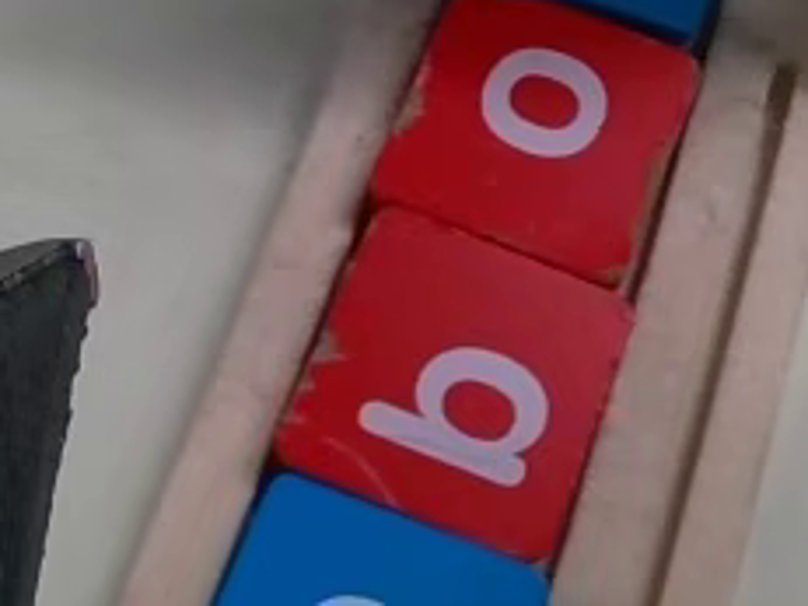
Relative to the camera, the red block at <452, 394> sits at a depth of 152 mm.
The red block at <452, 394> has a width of 32 mm.
